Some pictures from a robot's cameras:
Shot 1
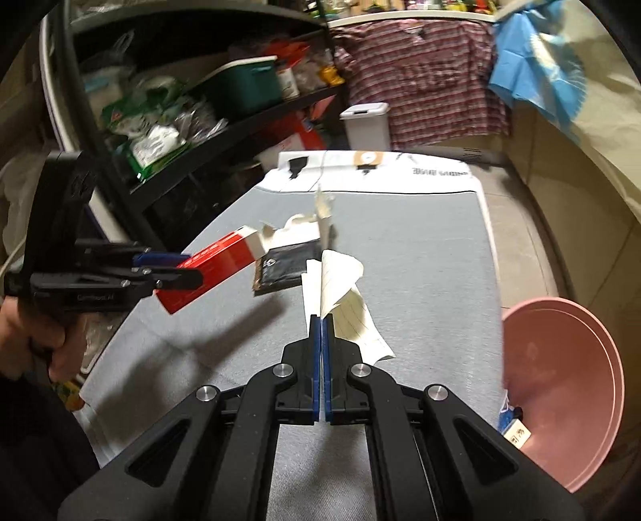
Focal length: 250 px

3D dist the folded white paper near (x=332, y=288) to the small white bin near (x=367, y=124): 101.5 centimetres
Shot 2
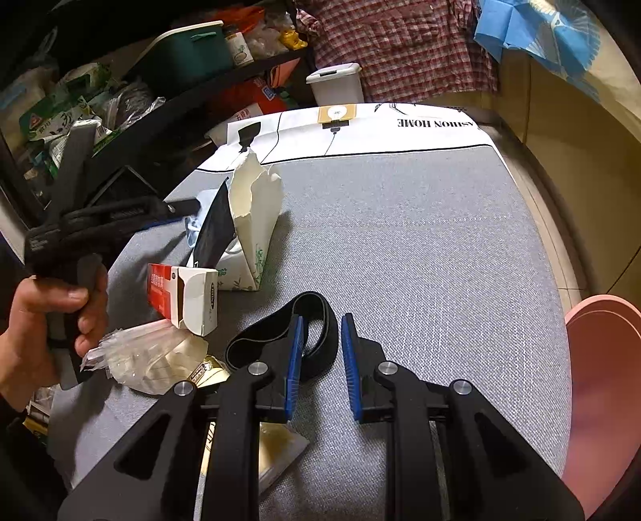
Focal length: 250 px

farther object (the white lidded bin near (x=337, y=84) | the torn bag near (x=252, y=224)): the white lidded bin
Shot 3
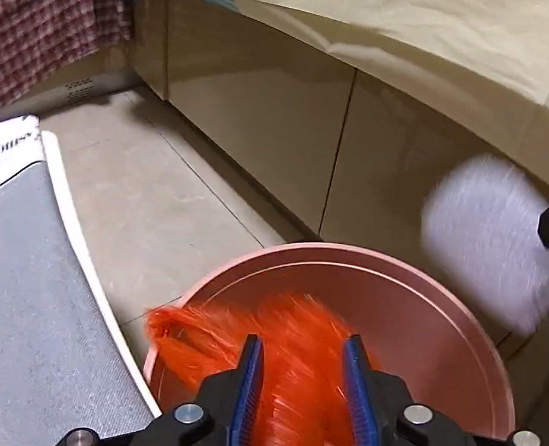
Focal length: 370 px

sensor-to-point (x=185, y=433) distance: 6.7 centimetres
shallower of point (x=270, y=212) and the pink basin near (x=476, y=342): the pink basin near (x=476, y=342)
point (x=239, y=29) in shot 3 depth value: 53.8 centimetres
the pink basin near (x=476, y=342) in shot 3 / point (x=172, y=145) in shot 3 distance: 85.9 centimetres
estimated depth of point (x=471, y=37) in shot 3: 20.2 centimetres
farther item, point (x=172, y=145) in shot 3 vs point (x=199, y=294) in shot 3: point (x=172, y=145) in shot 3
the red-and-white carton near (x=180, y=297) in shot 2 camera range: 11.3 centimetres
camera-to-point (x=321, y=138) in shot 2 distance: 31.5 centimetres
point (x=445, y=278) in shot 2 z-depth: 13.7 centimetres
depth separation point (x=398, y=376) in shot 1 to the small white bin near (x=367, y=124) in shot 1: 74.6 centimetres
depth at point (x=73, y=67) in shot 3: 100.8 centimetres
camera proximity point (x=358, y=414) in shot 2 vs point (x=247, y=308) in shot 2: point (x=358, y=414) in shot 2
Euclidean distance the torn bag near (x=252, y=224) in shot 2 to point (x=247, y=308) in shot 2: 6.1 centimetres
